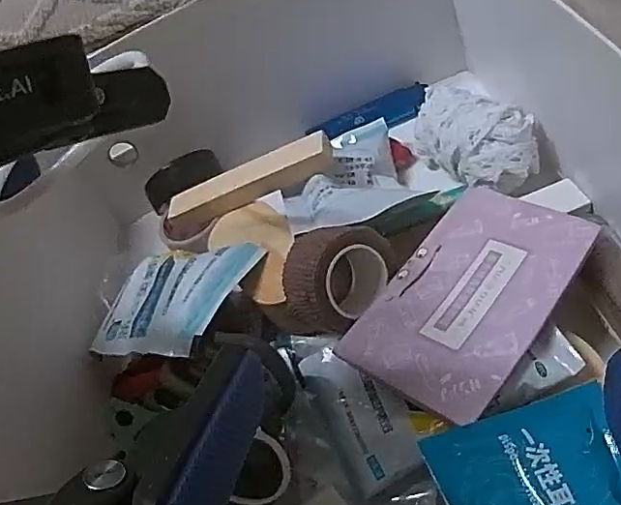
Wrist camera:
| the spot at [552, 354] distance from lens | 0.189 m |
| camera-to-spot at [335, 413] distance | 0.219 m |
| closer one (the spot at [312, 423], the spot at [613, 149]) | The spot at [613, 149] |
| the spot at [556, 71] range from camera | 0.208 m |
